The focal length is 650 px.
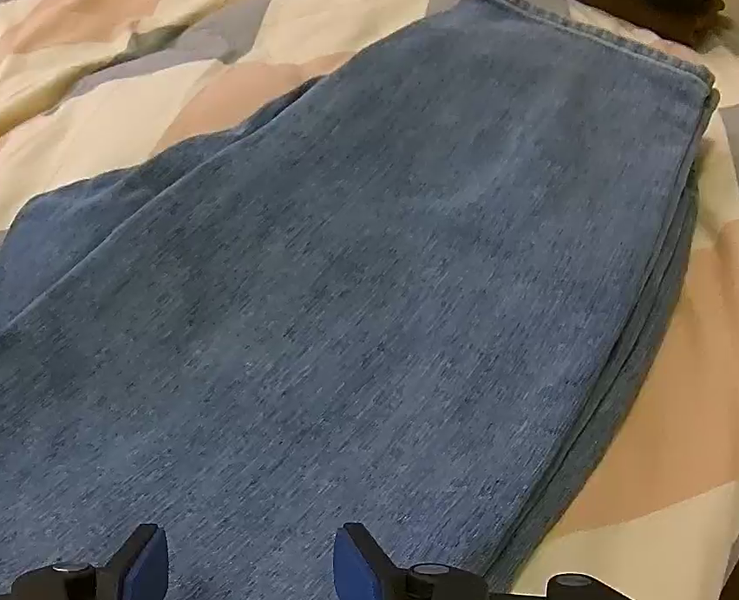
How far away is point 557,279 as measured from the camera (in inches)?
10.34

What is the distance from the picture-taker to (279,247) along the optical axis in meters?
0.26

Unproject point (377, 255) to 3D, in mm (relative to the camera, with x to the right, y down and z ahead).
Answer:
(4, -19, 270)

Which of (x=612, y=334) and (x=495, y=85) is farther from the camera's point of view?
(x=495, y=85)

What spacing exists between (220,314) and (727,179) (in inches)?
12.22

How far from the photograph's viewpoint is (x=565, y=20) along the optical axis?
1.246 feet

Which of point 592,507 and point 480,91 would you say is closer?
point 592,507

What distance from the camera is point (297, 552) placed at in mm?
191

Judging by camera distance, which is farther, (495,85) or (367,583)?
(495,85)

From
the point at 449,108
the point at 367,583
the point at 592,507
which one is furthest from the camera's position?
the point at 449,108

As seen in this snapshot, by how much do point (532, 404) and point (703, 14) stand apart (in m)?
0.52

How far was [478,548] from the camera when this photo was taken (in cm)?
18.9

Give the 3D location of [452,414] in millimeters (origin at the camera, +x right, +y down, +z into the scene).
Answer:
(29, 39, 224)

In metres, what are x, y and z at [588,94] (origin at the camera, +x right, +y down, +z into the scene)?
(0.125, -0.117, 0.339)

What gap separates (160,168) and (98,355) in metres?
0.10

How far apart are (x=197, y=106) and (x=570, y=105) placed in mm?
209

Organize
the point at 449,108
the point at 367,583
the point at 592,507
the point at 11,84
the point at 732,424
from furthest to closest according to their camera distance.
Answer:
the point at 11,84
the point at 449,108
the point at 732,424
the point at 592,507
the point at 367,583

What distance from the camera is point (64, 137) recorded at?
0.36 m

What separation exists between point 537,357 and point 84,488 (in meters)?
0.17

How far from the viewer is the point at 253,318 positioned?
24.7cm

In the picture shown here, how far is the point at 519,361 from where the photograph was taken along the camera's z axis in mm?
237

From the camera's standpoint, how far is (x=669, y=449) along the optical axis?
0.779 feet

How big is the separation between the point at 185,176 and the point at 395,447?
144mm
